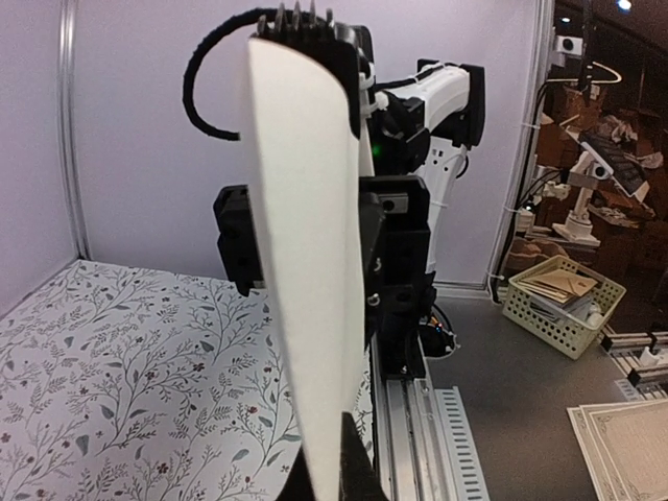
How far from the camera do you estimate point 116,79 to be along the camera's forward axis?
624 mm

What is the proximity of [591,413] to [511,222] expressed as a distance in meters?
0.42

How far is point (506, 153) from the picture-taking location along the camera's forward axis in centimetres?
65.6

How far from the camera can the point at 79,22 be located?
1.853ft

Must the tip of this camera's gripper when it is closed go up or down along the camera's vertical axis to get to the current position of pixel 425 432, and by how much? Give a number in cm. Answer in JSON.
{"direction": "down", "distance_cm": 19.0}

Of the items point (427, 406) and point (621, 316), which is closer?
point (427, 406)

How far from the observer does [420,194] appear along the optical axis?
16.2 centimetres

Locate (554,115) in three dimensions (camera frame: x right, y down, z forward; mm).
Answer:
(447, -261, 584)

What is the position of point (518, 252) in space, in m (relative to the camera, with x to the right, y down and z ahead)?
(0.466, 0.016, 0.805)

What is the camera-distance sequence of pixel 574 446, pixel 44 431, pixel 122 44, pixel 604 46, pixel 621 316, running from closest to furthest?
pixel 44 431, pixel 574 446, pixel 122 44, pixel 621 316, pixel 604 46

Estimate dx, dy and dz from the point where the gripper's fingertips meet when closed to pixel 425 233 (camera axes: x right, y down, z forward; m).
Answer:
(0.046, -0.058, 0.077)

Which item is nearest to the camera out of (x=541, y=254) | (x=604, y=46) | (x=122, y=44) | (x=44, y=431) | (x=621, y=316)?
(x=44, y=431)

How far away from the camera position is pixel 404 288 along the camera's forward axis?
0.603 feet

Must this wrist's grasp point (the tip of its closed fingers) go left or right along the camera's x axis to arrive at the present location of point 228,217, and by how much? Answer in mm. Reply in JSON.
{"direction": "left", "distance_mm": 46}

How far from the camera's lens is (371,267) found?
135mm

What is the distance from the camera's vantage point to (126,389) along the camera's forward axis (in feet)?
1.37

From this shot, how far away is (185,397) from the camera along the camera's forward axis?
42.7cm

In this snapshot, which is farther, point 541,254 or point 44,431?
point 541,254

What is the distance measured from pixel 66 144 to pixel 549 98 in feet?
3.51

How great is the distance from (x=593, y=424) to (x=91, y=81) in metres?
1.16

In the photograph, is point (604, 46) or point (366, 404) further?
point (604, 46)

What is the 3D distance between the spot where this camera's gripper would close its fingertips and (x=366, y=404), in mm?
398

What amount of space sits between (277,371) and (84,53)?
31.34 inches

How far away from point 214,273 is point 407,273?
2.265 feet

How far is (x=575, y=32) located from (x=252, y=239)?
0.72 meters

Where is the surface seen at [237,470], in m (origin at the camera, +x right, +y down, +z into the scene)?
(-0.106, 0.254, 0.339)

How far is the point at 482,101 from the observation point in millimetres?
424
